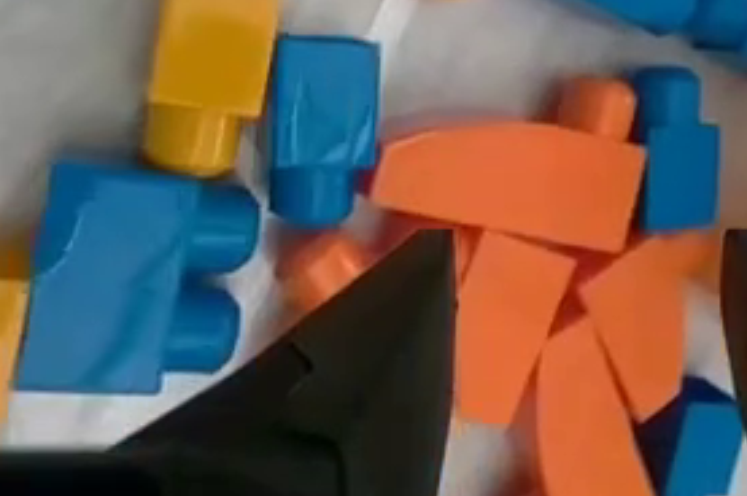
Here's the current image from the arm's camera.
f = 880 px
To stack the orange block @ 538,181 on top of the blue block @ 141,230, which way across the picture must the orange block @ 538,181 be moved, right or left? left
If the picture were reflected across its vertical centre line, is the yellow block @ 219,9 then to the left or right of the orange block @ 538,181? right
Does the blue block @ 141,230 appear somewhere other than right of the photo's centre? yes
